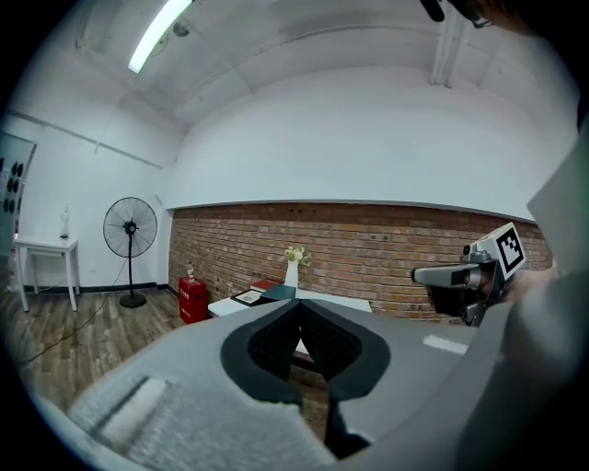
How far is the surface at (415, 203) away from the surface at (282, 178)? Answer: 96.1 centimeters
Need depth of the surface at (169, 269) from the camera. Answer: 191.9 centimeters
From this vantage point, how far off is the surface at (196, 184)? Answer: 153.4 centimeters
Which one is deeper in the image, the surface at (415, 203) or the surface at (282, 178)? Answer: the surface at (282, 178)
